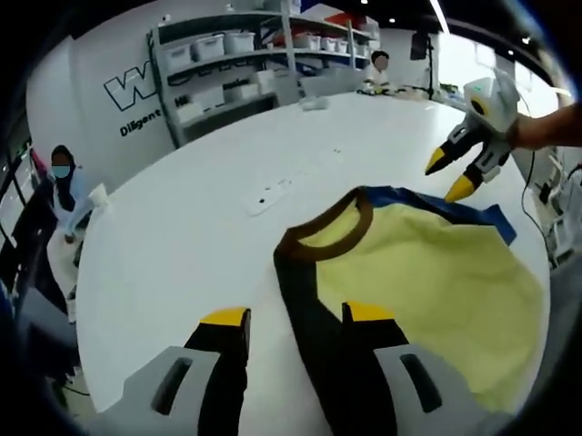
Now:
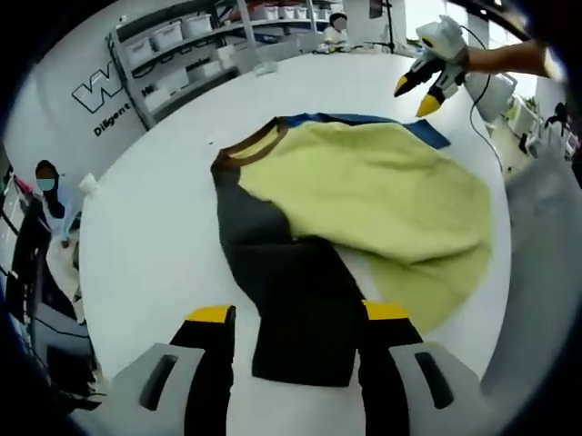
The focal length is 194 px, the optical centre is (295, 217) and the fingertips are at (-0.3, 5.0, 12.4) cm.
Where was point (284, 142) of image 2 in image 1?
[372, 232]
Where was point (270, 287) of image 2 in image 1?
out of view
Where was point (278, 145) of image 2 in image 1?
[365, 237]
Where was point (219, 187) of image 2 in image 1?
[289, 296]
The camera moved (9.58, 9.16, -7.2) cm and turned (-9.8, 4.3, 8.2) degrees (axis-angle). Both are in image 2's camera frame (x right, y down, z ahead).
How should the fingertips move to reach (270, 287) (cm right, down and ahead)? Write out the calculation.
Match in image 1: out of view, so can't triangulate
Depth: about 15.5 cm
Right of the camera: about -2.1 cm
Down from the camera: about 5.9 cm
From the fingertips = (right, down, depth) - fingertips = (-2.1, 5.9, 15.5) - (-0.3, 5.0, 12.4) = (-1.8, 0.9, 3.1) cm
Between the fingers? no
